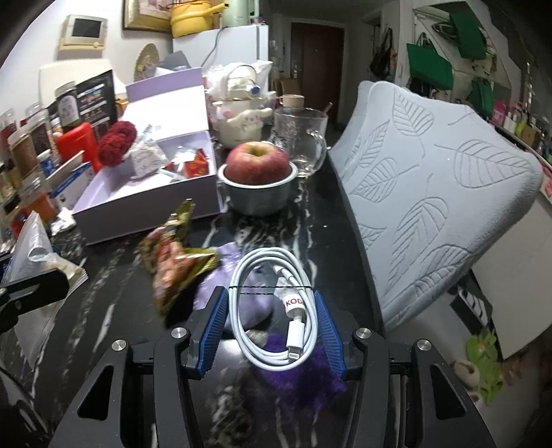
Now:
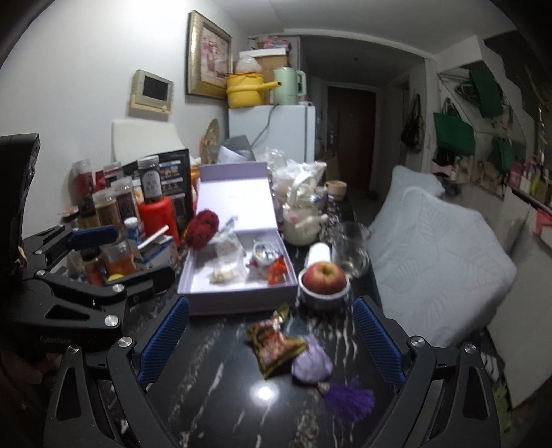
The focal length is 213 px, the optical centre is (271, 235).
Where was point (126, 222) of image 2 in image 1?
[39, 156]
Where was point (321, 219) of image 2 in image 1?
[263, 112]
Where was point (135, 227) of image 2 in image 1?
[46, 159]
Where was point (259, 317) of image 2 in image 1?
hidden
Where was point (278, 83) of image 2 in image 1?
[226, 5]
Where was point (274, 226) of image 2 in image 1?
[205, 129]
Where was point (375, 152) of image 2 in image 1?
[342, 86]
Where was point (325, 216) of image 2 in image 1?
[268, 110]
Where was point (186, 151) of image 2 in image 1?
[110, 72]
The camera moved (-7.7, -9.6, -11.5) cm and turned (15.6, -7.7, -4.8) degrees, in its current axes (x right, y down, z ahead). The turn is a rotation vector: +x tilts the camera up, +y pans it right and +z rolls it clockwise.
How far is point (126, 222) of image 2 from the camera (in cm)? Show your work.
Same point in image 1: (39, 156)
Lens distortion: too large to triangulate
Depth by eye: about 40.7 cm
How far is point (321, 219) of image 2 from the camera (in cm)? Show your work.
Same point in image 1: (263, 112)
Lens distortion: too large to triangulate
Depth by eye: about 54.9 cm
